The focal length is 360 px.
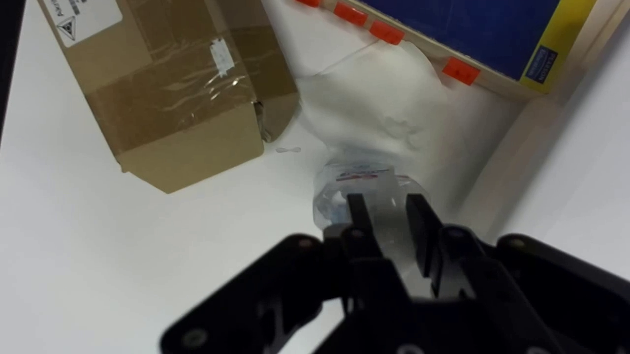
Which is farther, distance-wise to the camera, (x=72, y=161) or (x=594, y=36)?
(x=72, y=161)

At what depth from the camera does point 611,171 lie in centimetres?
21.5

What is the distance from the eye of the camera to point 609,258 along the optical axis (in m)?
0.224

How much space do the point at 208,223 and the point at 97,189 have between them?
0.103m

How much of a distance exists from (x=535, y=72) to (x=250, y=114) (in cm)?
21.4

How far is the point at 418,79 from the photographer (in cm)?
31.2

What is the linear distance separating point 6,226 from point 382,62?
0.367m

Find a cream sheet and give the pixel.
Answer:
(373, 103)

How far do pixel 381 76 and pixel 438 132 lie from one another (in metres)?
0.072

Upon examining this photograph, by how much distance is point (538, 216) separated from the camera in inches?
8.73

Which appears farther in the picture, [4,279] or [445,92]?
[4,279]

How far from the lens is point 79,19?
254 millimetres

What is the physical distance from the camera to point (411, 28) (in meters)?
0.267

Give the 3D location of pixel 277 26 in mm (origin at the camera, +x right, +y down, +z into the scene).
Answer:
(-34, -128, 304)

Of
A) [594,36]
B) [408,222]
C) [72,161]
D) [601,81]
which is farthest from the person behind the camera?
[72,161]

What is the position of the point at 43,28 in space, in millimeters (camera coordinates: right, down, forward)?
(-229, -125, 300)

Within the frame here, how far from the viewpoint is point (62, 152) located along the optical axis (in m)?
0.318

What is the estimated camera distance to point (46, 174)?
0.321m
